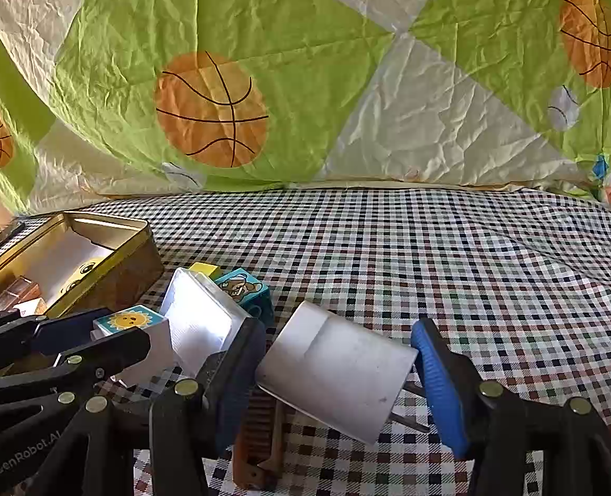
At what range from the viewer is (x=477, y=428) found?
6.0 centimetres

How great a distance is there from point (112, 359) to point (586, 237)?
45.0cm

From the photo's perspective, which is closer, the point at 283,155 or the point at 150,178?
the point at 283,155

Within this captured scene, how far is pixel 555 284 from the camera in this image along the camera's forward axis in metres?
0.226

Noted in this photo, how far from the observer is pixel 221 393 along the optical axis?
0.078m

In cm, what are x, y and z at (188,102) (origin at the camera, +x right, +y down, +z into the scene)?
(-15.3, -18.2, 36.2)

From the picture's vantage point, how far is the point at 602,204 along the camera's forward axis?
1.040 feet

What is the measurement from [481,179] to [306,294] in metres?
0.297

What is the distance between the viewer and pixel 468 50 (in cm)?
30.0

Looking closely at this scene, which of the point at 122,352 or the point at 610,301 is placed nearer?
the point at 122,352

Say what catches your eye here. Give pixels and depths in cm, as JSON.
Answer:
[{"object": "brown comb", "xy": [256, 435], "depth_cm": 14.2}, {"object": "white plug adapter", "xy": [335, 373], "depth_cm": 9.9}]

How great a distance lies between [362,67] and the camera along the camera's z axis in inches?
12.96

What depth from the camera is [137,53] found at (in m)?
0.325

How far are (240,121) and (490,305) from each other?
0.339 m

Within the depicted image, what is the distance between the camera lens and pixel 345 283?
26.3 centimetres

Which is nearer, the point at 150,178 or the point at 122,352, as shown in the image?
the point at 122,352

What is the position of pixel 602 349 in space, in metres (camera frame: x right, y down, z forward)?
(0.219, 0.079, 0.155)

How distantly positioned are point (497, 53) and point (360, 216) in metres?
0.277
